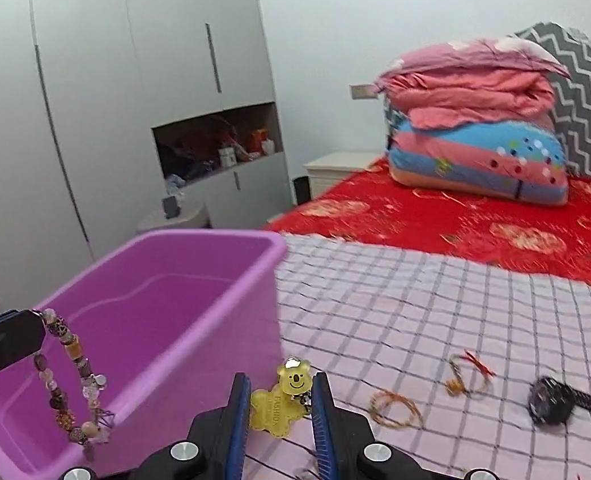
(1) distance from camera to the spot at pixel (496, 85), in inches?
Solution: 36.2 inches.
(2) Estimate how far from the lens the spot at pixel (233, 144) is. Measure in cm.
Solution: 229.8 centimetres.
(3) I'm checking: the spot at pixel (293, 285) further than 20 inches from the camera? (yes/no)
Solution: Yes.
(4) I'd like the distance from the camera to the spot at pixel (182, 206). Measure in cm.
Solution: 157.1 centimetres.
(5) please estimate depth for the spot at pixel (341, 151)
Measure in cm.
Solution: 227.9 centimetres.
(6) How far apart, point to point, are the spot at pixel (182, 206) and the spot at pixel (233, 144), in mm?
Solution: 887 millimetres.
